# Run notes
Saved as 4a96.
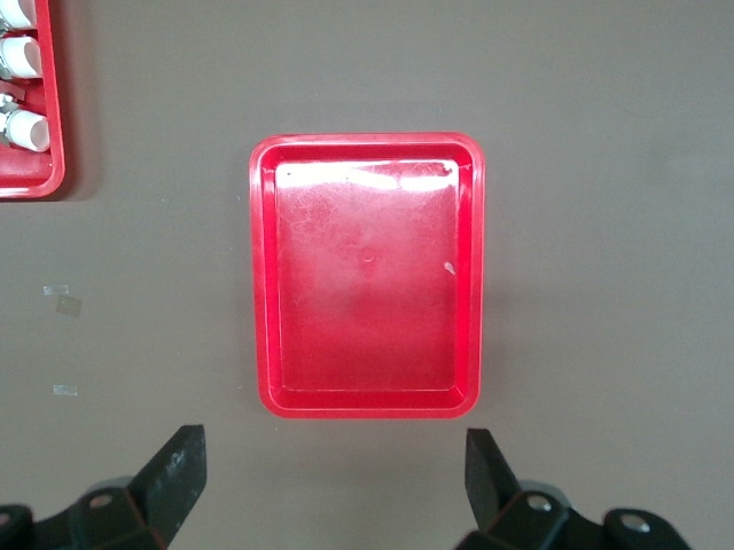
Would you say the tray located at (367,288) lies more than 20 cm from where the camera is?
Yes.
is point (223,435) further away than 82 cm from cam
No.
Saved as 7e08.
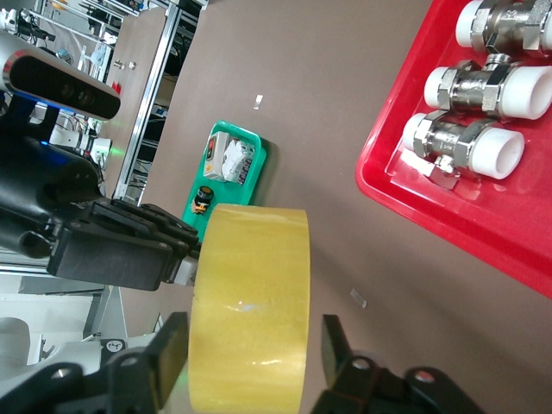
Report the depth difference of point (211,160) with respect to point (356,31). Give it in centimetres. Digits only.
21.8
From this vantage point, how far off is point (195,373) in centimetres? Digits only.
14.2
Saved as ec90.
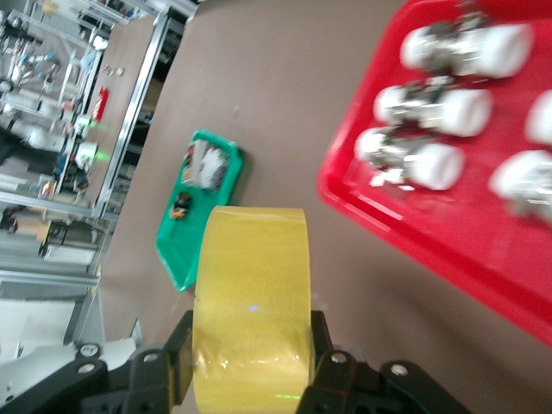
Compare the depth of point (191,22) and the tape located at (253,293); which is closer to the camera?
tape located at (253,293)
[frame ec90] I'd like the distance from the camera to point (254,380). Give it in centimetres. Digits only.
13.7
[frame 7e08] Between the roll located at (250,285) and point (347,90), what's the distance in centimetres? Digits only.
43.1
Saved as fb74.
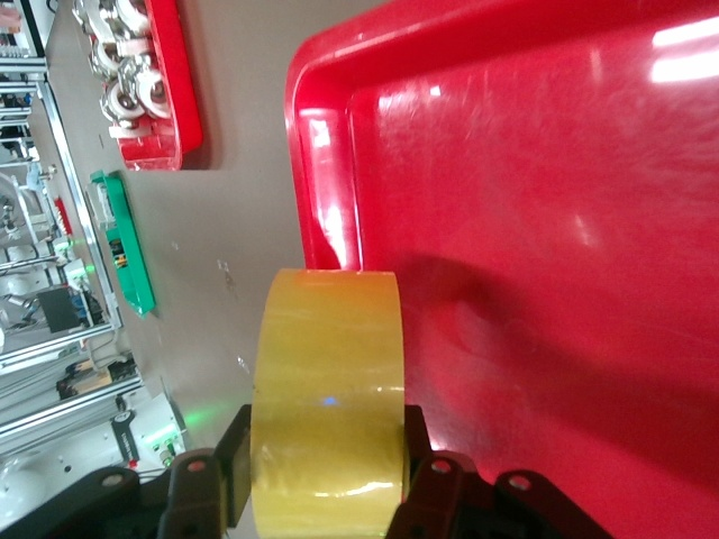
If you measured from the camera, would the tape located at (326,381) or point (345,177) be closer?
tape located at (326,381)
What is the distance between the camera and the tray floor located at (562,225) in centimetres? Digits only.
16.2
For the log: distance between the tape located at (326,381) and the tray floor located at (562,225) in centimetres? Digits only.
10.4
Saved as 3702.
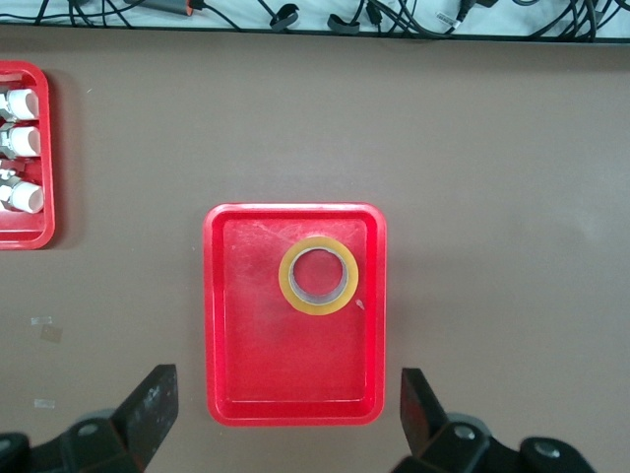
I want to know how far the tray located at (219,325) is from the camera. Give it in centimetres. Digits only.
57.3
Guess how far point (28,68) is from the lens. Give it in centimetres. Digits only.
53.3
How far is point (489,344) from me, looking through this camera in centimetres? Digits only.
59.8
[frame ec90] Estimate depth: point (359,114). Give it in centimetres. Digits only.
42.4
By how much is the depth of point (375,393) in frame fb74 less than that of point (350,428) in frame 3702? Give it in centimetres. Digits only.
46.3
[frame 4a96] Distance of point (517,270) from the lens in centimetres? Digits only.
53.9
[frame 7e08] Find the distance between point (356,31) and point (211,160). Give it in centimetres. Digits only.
38.4
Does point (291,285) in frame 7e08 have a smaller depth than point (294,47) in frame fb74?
Yes.
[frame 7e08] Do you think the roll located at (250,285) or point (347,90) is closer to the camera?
roll located at (250,285)
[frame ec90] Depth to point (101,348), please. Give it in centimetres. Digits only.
84.6
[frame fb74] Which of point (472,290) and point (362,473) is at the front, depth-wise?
point (362,473)
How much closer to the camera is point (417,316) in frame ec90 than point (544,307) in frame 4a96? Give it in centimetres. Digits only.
21.5
